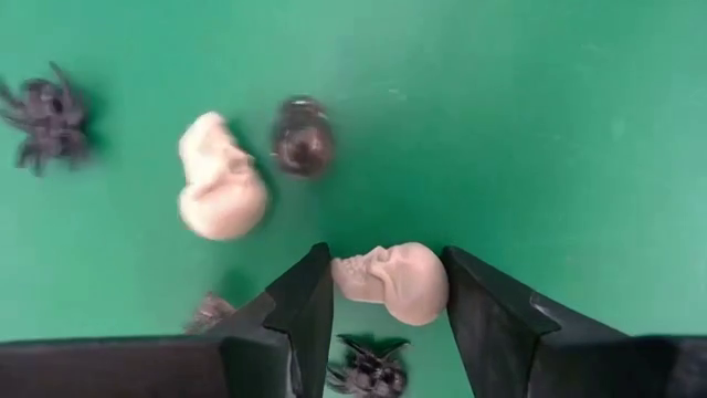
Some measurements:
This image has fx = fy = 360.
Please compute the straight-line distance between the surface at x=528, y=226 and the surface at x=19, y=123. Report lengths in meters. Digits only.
0.139
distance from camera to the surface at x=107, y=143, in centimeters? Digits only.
9.8
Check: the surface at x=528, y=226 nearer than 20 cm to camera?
yes
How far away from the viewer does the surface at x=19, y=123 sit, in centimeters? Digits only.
9.5
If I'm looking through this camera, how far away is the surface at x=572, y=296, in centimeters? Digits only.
9.7
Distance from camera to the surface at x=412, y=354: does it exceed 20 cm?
no
